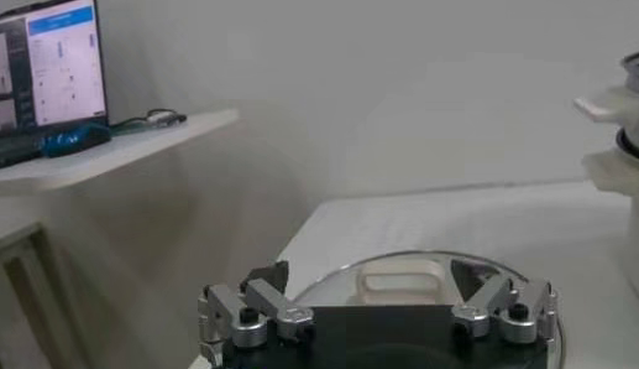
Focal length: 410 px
* **laptop position in the image:** (37, 66)
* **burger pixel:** can't see any burger
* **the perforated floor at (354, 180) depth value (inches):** no perforated floor in view
